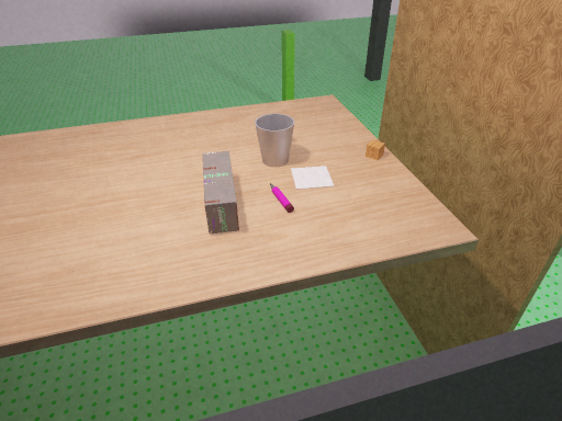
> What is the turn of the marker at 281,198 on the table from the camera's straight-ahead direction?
24 degrees
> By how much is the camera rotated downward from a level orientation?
38 degrees
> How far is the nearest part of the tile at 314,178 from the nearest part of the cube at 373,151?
11.0cm
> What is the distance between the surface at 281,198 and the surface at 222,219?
14.1cm
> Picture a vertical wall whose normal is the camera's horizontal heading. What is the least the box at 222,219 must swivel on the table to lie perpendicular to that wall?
10 degrees
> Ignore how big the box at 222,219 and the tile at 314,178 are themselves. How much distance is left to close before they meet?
13.4cm
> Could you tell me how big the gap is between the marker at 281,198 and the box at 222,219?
7.9cm
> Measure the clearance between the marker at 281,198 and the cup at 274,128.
7.8cm
